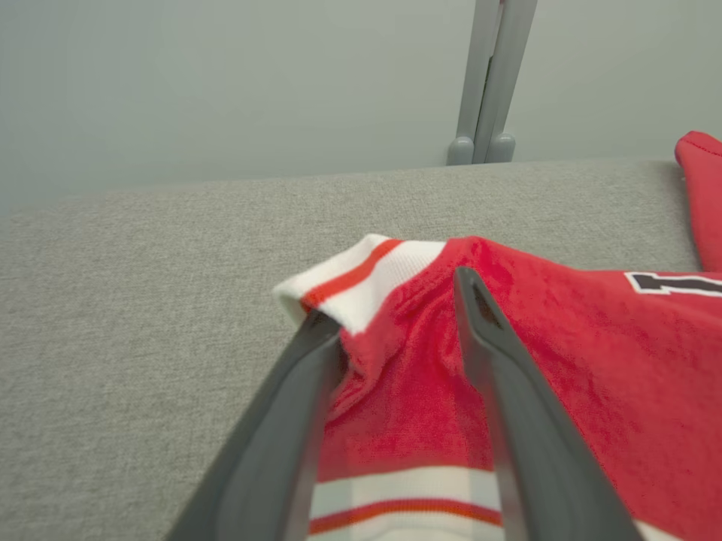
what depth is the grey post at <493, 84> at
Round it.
~48 cm
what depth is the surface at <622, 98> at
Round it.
~50 cm
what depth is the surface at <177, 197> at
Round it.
~25 cm
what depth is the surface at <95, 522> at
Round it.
~12 cm
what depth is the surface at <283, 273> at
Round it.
~18 cm
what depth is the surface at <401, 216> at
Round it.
~21 cm
